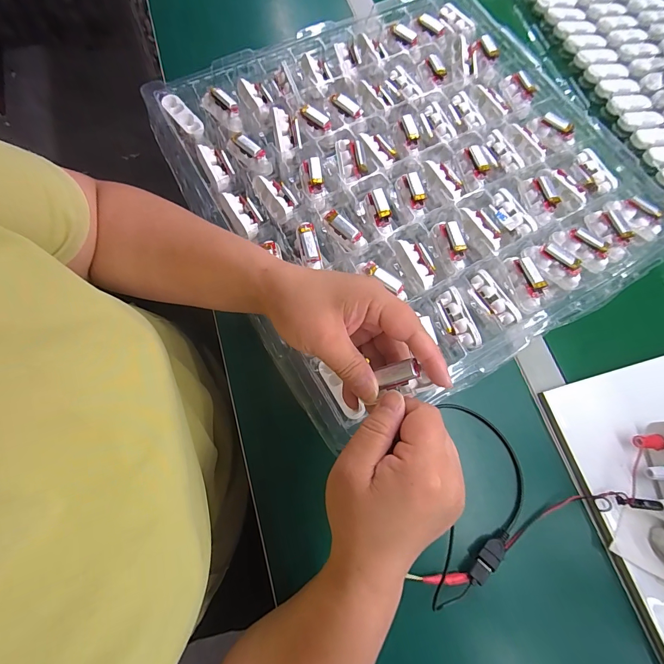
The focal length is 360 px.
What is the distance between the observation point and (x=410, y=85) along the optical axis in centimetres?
43.4

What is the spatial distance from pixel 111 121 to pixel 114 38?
0.309m

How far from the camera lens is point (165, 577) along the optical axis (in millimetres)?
215

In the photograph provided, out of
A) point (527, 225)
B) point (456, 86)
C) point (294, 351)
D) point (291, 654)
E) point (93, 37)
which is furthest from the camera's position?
point (93, 37)

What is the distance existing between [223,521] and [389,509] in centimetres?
26.2

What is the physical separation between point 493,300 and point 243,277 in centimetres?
24.8

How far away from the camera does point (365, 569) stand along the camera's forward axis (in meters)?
0.220

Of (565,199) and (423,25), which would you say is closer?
(565,199)

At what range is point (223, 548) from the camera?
402mm

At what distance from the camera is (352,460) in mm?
224

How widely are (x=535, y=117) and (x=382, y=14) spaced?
236 mm

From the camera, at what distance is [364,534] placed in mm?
213

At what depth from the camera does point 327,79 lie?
1.381ft

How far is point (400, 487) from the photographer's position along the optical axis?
0.689 ft

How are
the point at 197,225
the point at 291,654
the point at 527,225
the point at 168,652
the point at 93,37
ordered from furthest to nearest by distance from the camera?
1. the point at 93,37
2. the point at 527,225
3. the point at 197,225
4. the point at 291,654
5. the point at 168,652

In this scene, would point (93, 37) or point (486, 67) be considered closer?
point (486, 67)

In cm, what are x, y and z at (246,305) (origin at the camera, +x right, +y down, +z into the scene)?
(-7.1, -2.2, 28.8)

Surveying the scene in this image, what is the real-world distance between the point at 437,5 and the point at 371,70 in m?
0.158

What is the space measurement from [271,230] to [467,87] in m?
0.313

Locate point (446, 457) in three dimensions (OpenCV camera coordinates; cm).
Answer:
(6.8, 7.5, 22.0)

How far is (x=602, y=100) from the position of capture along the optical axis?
0.498 meters

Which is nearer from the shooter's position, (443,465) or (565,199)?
(443,465)

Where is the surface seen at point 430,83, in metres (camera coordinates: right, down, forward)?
(0.119, -0.304, 0.431)
